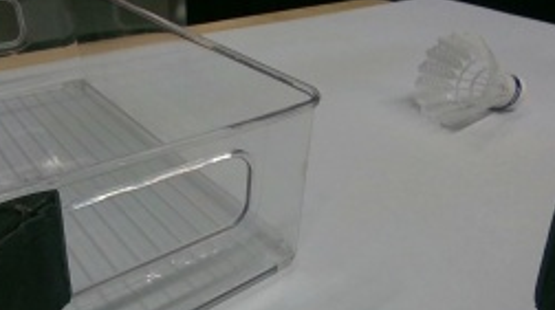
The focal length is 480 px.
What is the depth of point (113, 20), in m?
0.29
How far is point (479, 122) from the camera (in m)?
0.34
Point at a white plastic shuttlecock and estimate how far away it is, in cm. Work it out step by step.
Pixel: (465, 89)
Opposite edges: (430, 51), (486, 113)
Size in pixels = sqrt((486 - 430)**2 + (113 - 51)**2) = 84 px
Real size ~ 6.1 cm
Distance from the camera = focal length * real size / size in pixels = 480 * 6.1 / 84 = 34.9 cm
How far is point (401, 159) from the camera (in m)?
0.29
